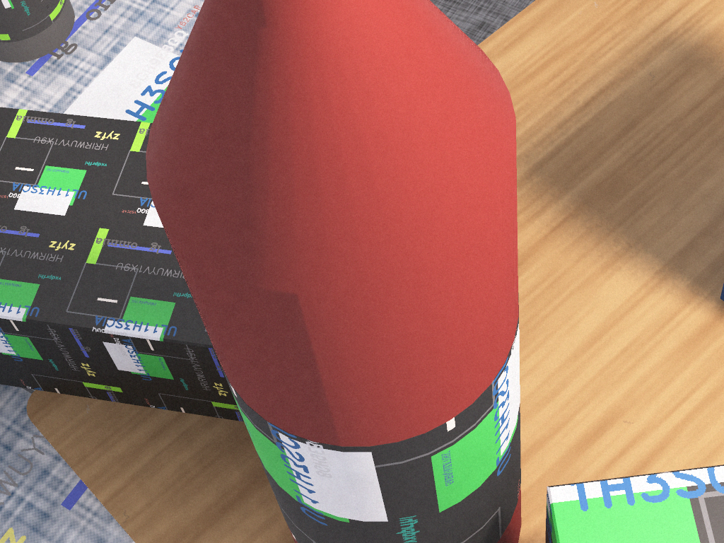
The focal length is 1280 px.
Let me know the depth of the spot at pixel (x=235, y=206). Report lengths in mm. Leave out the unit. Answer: 273
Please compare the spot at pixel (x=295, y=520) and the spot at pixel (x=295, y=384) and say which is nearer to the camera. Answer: spot at pixel (x=295, y=384)
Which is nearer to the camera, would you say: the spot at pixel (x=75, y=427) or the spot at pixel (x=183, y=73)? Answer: spot at pixel (x=183, y=73)
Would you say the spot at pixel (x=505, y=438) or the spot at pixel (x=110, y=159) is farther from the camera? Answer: spot at pixel (x=110, y=159)
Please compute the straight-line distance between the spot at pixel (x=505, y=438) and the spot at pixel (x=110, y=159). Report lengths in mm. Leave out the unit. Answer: 224
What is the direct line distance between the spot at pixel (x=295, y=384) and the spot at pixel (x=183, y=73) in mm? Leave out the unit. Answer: 84
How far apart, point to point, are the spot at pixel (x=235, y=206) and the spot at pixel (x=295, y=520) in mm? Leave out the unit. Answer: 175
